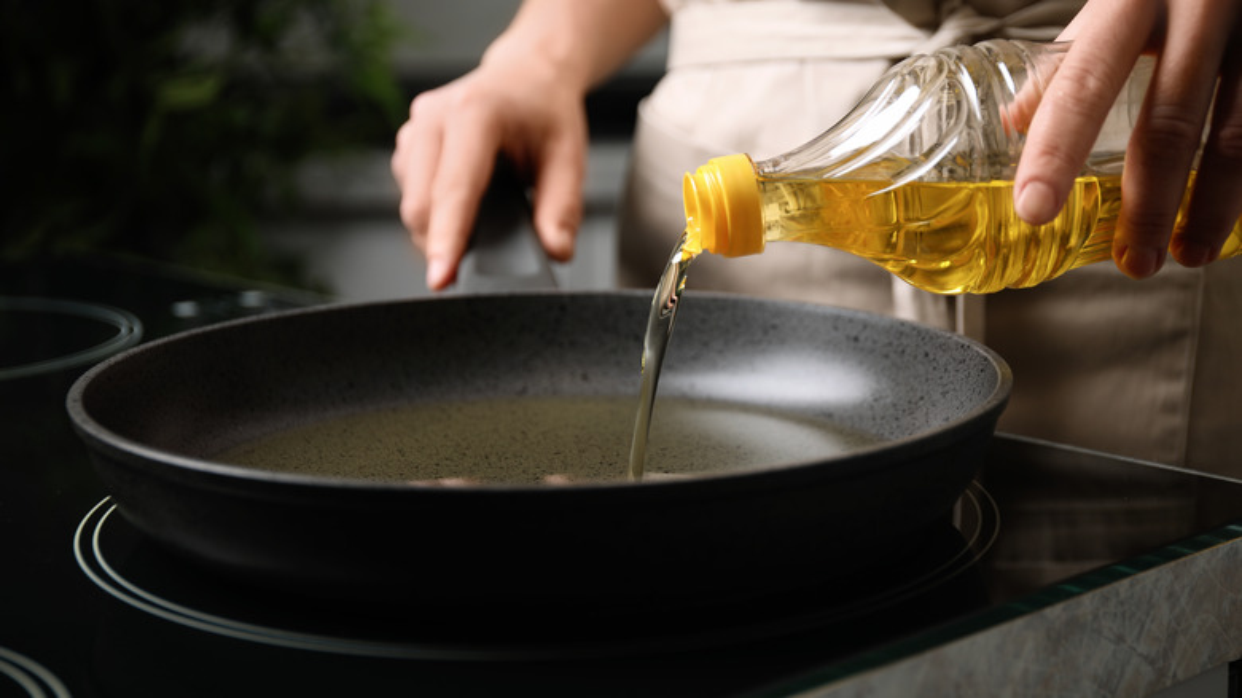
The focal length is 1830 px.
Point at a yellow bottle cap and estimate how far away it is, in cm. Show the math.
Position in the image: (723, 207)
Edges: (722, 158), (725, 255)
Apparent size = √((725 - 722)² + (255 - 158)²) = 97 px
Real size ≈ 3.2 cm
Depth = focal length × real size / apparent size = 1830 × 3.2 / 97 = 60.4 cm
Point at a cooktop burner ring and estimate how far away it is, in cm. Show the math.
Position in the image: (500, 643)
Edges: (105, 592), (972, 566)
Apparent size = √((972 - 105)² + (592 - 566)²) = 867 px
Real size ≈ 24.6 cm
Depth = focal length × real size / apparent size = 1830 × 24.6 / 867 = 51.9 cm
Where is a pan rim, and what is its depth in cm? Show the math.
Position in the image: (607, 486)
Edges: (78, 429), (1008, 397)
Apparent size = √((1008 - 78)² + (429 - 397)²) = 931 px
Real size ≈ 25.9 cm
Depth = focal length × real size / apparent size = 1830 × 25.9 / 931 = 50.9 cm
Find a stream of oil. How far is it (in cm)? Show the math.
Position in the image: (658, 351)
Edges: (632, 478), (683, 233)
Apparent size = √((683 - 632)² + (478 - 233)²) = 250 px
Real size ≈ 8.9 cm
Depth = focal length × real size / apparent size = 1830 × 8.9 / 250 = 65.1 cm
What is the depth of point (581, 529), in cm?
48.5
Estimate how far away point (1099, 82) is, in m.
0.563
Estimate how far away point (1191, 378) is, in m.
0.815
